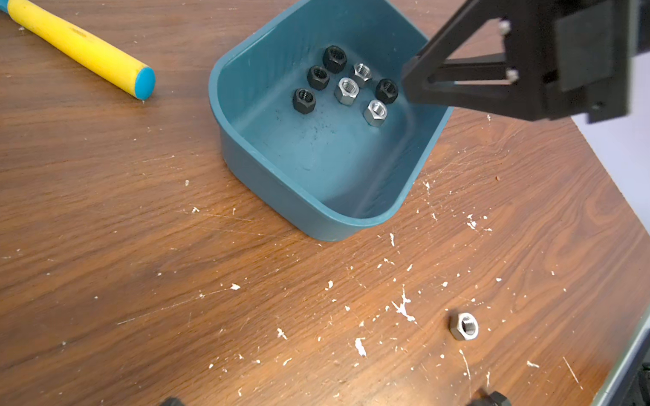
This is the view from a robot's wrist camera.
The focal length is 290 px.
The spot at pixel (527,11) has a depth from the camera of 132 millimetres.
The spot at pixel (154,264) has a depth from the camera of 204 millimetres.
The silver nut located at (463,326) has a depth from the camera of 275 millimetres.
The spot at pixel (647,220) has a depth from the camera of 500 millimetres.
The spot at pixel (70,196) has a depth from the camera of 205 millimetres.
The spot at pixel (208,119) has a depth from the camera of 270 millimetres.
